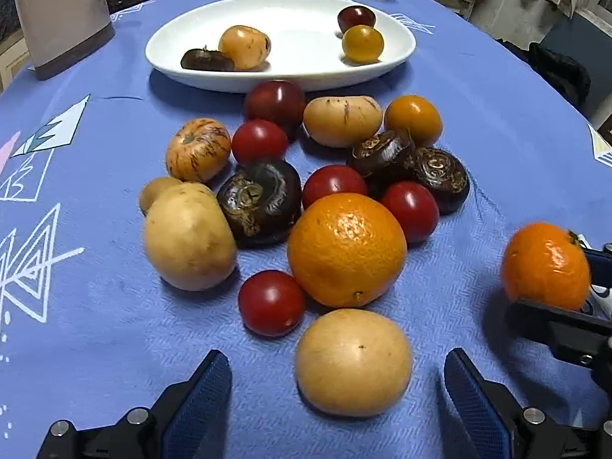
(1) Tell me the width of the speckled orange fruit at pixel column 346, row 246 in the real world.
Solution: Probably around 4.5 centimeters.
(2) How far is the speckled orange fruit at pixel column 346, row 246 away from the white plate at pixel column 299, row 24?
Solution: Around 33.1 centimeters, point to point.
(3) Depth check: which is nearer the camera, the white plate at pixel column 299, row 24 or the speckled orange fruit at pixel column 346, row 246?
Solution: The speckled orange fruit is in front.
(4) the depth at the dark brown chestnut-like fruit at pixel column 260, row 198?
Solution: Its depth is about 13.8 centimeters.
